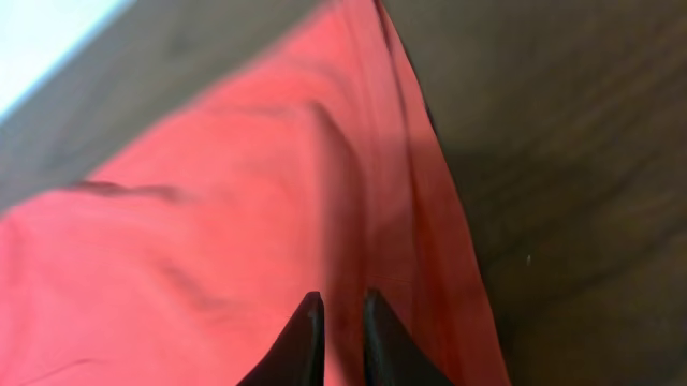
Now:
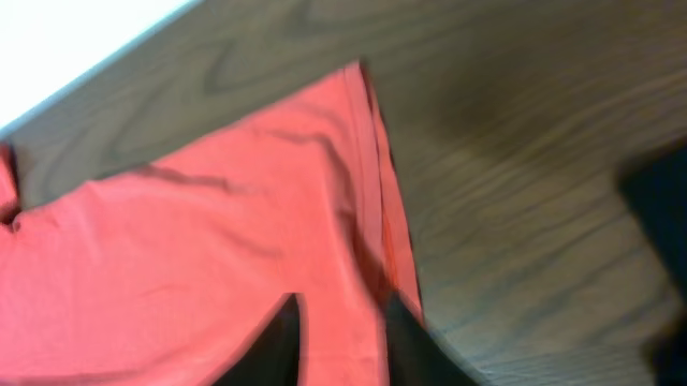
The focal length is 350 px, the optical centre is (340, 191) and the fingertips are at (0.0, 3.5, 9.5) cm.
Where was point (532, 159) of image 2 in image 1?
out of view
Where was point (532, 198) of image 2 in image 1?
out of view
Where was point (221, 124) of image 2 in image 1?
[177, 105]
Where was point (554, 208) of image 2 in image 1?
out of view
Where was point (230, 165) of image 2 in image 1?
[183, 167]
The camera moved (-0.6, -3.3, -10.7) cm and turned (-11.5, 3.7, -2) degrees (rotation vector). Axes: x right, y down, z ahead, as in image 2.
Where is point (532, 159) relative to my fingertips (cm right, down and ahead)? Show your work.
In image 1: out of view, so can't triangulate
Depth: about 20.1 cm
Right of the camera: about 11.2 cm
Down from the camera: about -1.9 cm
From the fingertips = (right, down, depth) - fingertips = (11.2, -1.9, 20.1) - (0.0, 3.5, 9.5) = (11.2, -5.4, 10.6) cm
Is that point where the fingertips would close? no
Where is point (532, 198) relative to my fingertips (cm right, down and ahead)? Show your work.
In image 1: out of view, so can't triangulate
Depth: about 19.9 cm
Right of the camera: about 11.1 cm
Down from the camera: about 0.4 cm
From the fingertips = (right, down, depth) - fingertips = (11.1, 0.4, 19.9) - (0.0, 3.5, 9.5) = (11.1, -3.1, 10.4) cm
Is that point where the fingertips would close? no
